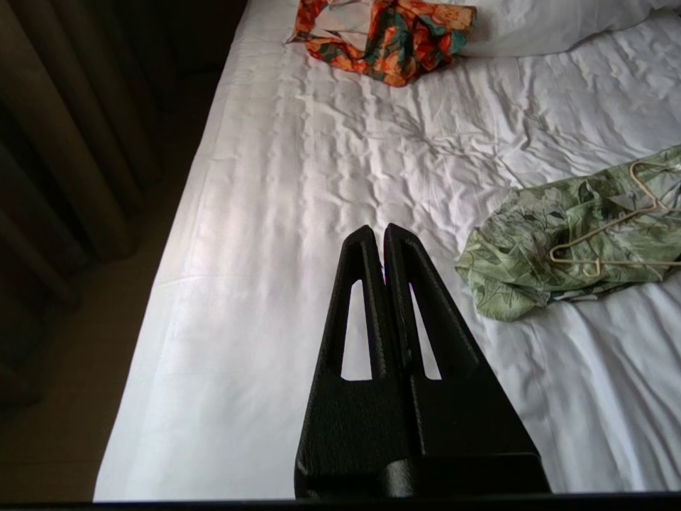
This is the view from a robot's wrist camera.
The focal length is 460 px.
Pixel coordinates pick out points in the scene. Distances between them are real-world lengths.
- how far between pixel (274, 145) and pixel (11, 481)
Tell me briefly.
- The distance separating pixel (274, 145) and pixel (11, 481) is roughly 103.1 cm.
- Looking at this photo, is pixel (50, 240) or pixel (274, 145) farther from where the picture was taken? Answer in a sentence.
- Between pixel (274, 145) and pixel (50, 240), the one that lies farther from the camera is pixel (50, 240).
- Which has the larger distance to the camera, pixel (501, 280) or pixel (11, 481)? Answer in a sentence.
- Between pixel (11, 481) and pixel (501, 280), the one that lies farther from the camera is pixel (11, 481).
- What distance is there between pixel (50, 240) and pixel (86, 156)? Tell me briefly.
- The distance from pixel (50, 240) to pixel (86, 156) is 24.8 cm.
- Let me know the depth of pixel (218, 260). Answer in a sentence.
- The distance between the camera and pixel (218, 260) comes out to 71.7 cm.
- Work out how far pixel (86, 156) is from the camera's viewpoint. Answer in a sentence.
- In this image, the depth of pixel (86, 156) is roughly 111.6 cm.
